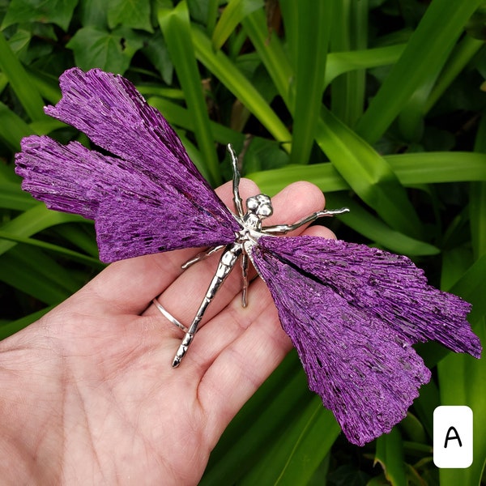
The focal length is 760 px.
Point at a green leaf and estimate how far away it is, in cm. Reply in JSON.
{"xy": [239, 85], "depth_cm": 40.1}
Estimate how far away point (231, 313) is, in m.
0.343
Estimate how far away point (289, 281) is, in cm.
31.5
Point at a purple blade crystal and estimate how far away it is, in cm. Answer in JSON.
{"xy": [358, 326], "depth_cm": 30.4}
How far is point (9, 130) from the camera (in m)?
0.378
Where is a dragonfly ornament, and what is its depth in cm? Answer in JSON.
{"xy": [298, 272], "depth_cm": 31.9}
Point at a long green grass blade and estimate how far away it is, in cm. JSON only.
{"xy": [368, 175], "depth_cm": 35.6}
